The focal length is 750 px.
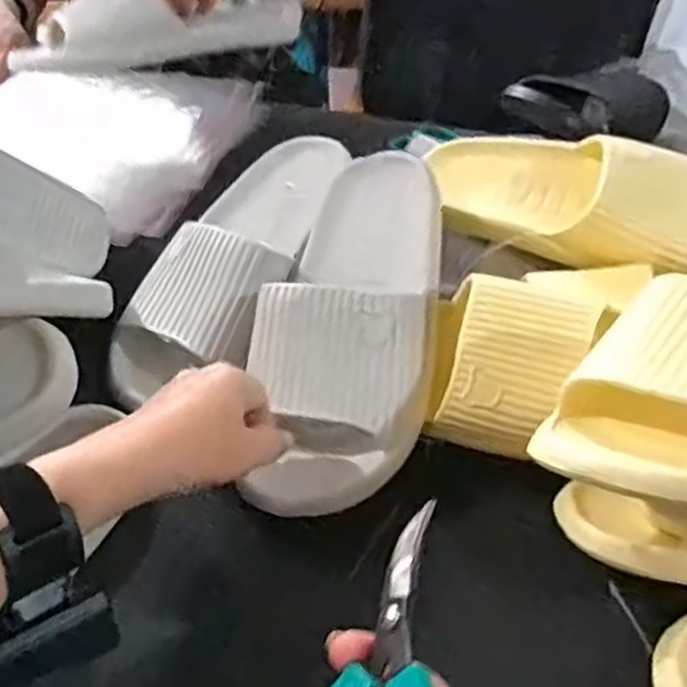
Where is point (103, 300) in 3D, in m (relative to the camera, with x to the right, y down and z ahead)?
(-0.175, -0.031, 0.530)

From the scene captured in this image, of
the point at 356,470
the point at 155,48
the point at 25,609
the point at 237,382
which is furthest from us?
the point at 155,48

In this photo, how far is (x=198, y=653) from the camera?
40.0 centimetres

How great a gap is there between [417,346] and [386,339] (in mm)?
24

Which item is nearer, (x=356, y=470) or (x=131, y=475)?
(x=131, y=475)

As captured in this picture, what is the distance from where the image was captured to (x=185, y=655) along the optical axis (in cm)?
39.6

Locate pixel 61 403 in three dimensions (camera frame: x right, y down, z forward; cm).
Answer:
(-17.1, 3.6, 43.4)

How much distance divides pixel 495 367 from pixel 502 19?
121.3 cm

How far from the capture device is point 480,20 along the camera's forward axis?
1501 millimetres

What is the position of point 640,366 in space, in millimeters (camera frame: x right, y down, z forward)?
(140, 12, 388)

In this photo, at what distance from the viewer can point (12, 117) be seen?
887 millimetres

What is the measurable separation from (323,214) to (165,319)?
0.145 meters

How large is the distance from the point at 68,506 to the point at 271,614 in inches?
6.40

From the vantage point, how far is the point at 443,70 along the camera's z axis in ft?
4.994

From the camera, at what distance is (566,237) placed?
0.564 meters

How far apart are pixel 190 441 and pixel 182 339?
0.596 feet

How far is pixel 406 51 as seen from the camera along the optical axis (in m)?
1.519

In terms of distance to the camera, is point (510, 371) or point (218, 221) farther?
point (218, 221)

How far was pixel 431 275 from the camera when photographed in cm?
53.4

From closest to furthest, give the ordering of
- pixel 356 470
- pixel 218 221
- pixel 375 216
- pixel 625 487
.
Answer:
pixel 625 487
pixel 356 470
pixel 375 216
pixel 218 221

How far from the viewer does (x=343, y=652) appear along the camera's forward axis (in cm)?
27.7

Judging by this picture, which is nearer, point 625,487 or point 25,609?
point 25,609

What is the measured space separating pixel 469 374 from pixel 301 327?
0.349 feet
